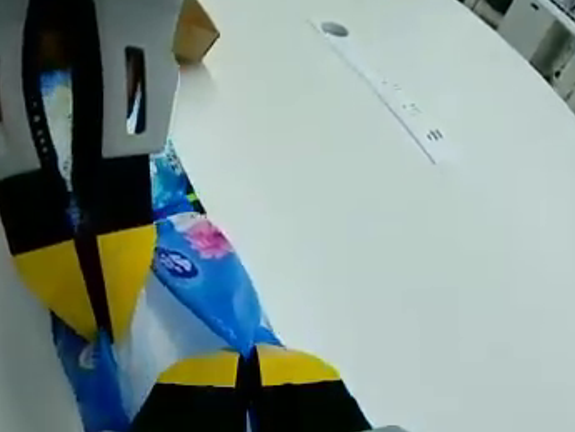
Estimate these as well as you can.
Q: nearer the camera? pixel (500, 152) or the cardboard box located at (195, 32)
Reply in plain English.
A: It's the cardboard box located at (195, 32).
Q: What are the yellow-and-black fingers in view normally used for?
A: Gripping and picking up objects.
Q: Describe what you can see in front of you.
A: My black and yellow gripper fingers are over a blue and white plastic package with a pink flower printed on it. The package is on a large white table, with a brown object near the top and a long pale strip with a grey circle at one end farther off.
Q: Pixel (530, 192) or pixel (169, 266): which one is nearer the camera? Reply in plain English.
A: Pretty sure it's pixel (169, 266).
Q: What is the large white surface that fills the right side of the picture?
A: It is a white tabletop.
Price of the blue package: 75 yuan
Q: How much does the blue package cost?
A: The blue package costs 75 yuan.
